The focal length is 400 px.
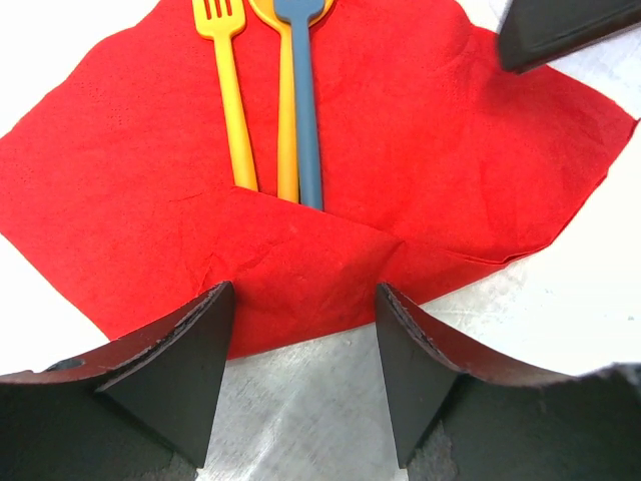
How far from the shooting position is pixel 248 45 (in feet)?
0.576

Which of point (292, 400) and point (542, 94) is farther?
point (542, 94)

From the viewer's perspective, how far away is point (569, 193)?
0.519 feet

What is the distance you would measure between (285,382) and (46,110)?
156 mm

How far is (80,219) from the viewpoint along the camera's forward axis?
16.0cm

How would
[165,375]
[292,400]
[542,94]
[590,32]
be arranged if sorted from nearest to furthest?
[165,375] < [590,32] < [292,400] < [542,94]

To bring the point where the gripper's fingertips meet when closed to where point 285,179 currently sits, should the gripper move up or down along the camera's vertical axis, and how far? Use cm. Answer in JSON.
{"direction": "up", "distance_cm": 4.3}

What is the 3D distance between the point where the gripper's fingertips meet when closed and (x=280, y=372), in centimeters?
3.3

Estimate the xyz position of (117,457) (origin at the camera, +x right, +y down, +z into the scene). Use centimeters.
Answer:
(-3.4, 3.6, 6.7)

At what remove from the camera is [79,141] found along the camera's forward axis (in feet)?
0.552

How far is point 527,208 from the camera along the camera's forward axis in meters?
0.157

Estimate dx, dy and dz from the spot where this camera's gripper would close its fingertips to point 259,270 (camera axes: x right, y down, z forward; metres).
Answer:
(-0.017, -0.008, 0.000)

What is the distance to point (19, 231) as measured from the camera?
0.160 m

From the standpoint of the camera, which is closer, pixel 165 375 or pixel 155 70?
pixel 165 375

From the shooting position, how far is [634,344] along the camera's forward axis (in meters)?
0.150

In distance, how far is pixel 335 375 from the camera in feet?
0.488

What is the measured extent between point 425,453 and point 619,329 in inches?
4.66

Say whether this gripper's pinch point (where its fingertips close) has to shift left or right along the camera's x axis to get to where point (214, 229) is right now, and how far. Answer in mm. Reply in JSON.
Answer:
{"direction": "left", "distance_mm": 36}

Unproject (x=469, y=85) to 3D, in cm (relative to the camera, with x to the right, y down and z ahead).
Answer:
(6.5, -6.9, 17.0)

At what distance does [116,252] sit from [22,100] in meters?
0.087

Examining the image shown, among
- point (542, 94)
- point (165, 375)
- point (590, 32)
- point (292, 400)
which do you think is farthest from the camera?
point (542, 94)

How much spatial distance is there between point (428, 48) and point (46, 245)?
0.181 meters

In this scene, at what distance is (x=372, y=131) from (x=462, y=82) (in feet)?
0.151

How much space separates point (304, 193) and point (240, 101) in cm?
5.1

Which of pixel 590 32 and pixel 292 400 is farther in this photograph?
pixel 292 400

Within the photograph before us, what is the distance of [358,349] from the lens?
15.1 cm

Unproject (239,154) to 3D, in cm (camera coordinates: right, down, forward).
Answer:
(-3.2, -3.6, 15.9)
